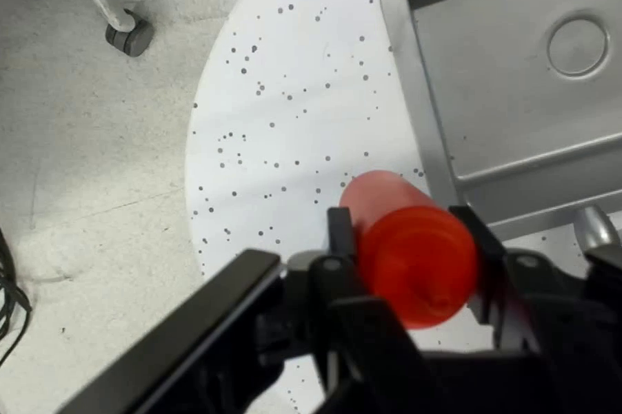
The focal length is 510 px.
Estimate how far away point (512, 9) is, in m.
0.338
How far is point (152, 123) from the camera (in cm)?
86.9
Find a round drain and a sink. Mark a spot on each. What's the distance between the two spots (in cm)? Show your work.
Round drain: at (577, 46), depth ≈ 34.1 cm
Sink: at (498, 94), depth ≈ 35.2 cm
Offset in the image plane ≈ 5.8 cm
Depth offset = 35.2 − 34.1 = 1.1 cm
Total distance = √(offset in the image plane² + depth offset²) = √(5.8² + 1.1²) = 5.9 cm
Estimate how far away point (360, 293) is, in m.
0.112
